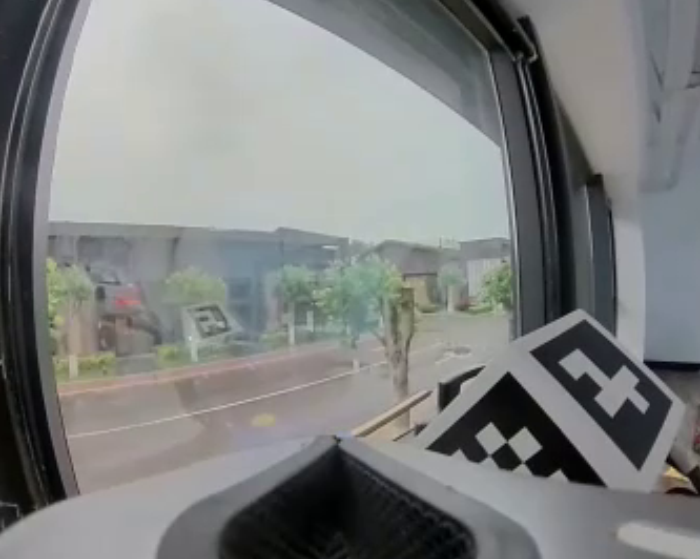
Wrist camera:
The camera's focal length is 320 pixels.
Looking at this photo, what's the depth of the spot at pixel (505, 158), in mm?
664mm
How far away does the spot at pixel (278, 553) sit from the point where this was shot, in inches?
2.6in
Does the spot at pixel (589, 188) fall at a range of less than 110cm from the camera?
no
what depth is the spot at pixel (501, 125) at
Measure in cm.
66.7cm
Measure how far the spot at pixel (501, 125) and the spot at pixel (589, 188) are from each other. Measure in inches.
69.7in
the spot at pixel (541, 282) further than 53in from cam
no
